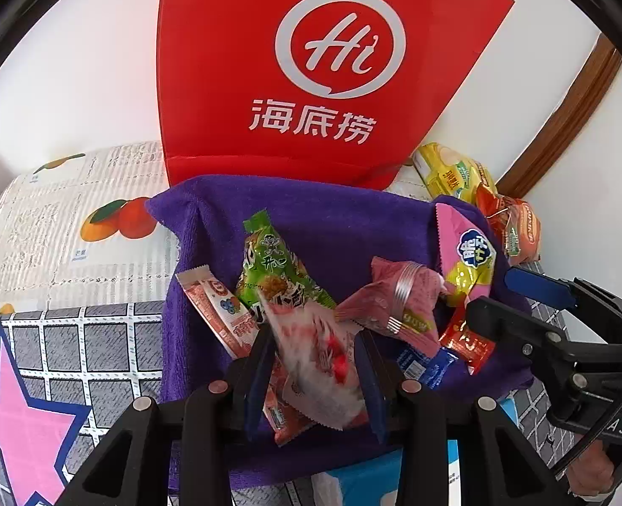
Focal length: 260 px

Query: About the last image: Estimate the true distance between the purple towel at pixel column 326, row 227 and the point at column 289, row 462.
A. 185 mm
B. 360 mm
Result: A.
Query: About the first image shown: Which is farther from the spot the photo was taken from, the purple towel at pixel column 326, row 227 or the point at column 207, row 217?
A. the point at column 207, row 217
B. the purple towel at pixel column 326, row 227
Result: B.
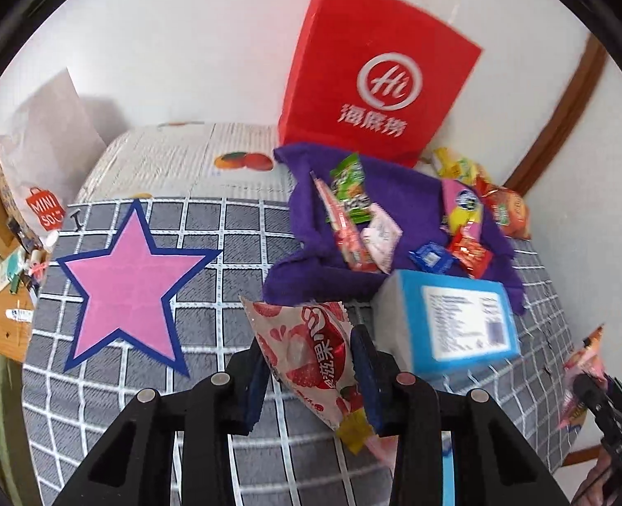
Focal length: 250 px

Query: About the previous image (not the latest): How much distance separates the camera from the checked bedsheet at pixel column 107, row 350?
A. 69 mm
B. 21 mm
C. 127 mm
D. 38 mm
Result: C.
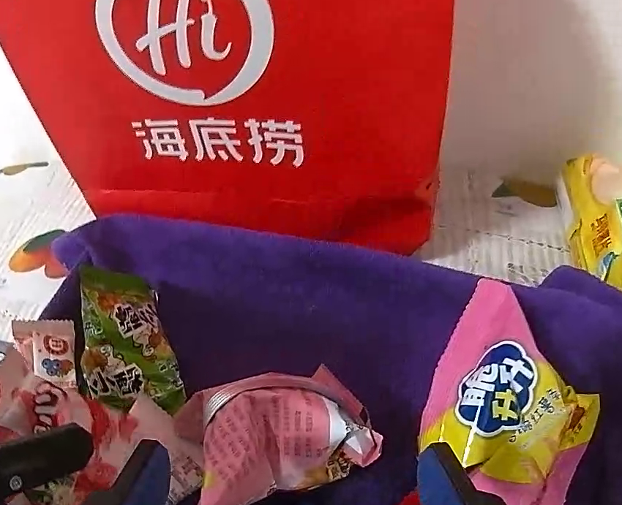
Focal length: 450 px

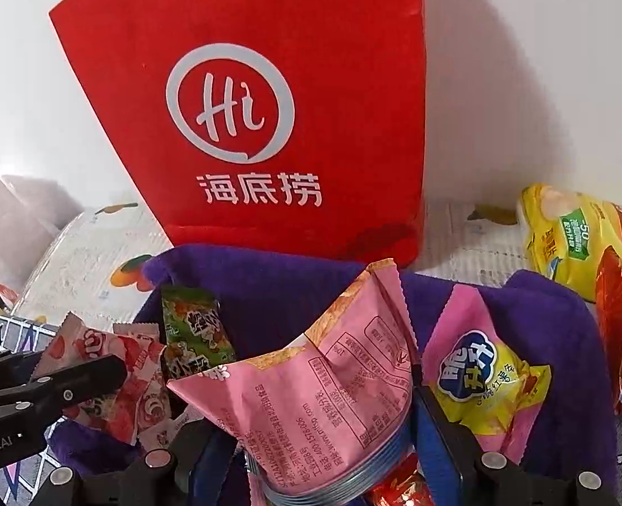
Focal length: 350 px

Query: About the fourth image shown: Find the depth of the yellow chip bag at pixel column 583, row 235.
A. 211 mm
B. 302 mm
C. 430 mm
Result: A.
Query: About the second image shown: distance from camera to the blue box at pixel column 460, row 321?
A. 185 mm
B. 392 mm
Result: A.
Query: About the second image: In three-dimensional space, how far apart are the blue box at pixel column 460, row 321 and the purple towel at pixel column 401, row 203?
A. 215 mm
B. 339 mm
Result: A.
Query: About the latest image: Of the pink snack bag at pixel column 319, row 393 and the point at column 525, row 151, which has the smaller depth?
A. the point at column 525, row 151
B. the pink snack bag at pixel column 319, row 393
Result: B.
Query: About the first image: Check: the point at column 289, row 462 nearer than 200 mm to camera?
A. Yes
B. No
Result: A.
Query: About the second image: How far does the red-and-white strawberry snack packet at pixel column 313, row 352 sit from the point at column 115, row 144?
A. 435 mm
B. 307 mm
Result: A.
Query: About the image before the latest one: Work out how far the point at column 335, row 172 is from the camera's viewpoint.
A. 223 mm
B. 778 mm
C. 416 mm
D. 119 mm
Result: A.
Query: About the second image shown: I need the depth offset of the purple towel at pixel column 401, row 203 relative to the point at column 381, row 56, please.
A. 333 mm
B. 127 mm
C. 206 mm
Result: B.
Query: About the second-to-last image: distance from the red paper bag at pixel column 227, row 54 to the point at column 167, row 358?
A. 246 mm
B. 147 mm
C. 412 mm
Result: B.
